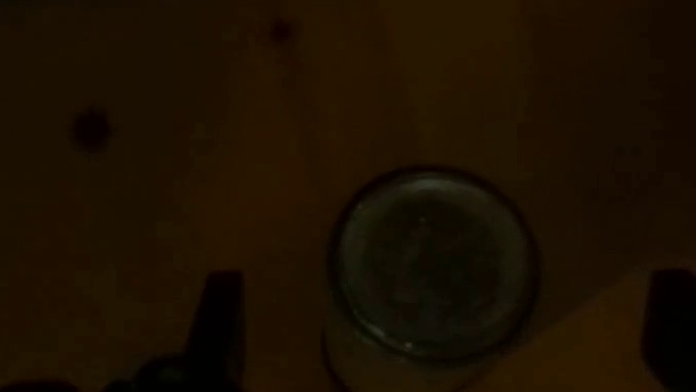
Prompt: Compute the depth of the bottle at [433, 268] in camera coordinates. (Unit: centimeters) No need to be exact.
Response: 15 cm

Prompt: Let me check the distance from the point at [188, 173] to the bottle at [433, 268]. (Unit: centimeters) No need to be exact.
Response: 12 cm

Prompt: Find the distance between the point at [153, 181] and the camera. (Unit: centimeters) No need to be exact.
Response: 25 cm

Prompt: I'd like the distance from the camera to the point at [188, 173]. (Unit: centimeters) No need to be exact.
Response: 25 cm

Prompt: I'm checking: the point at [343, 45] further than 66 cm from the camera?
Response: nope

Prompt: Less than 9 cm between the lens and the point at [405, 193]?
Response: nope

